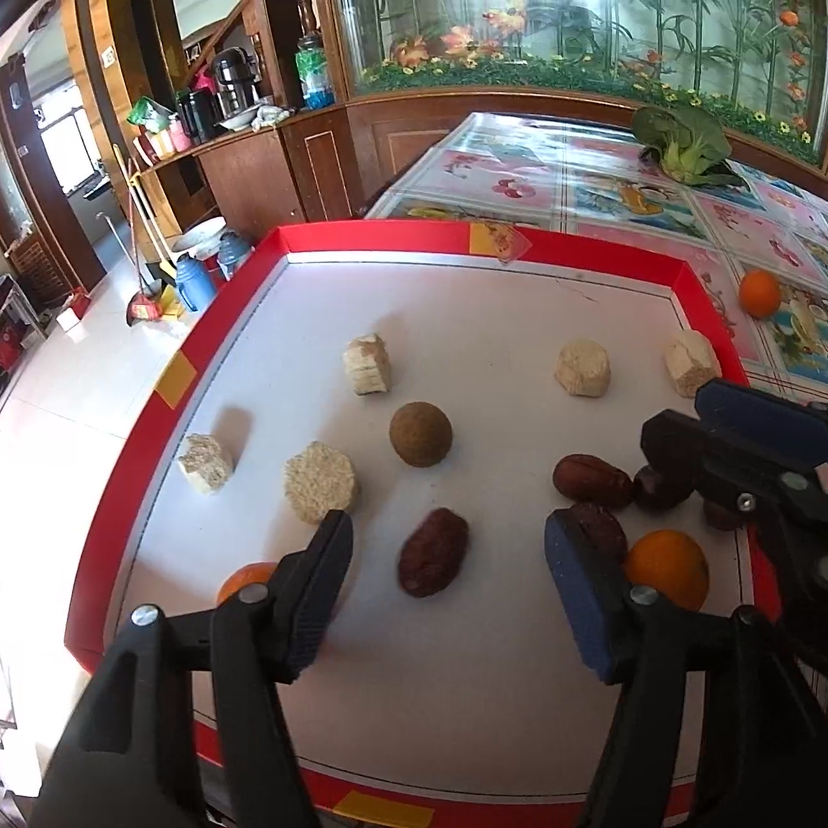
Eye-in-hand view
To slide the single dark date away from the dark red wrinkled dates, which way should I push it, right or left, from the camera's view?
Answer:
Left
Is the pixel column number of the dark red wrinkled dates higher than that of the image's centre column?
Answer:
Yes
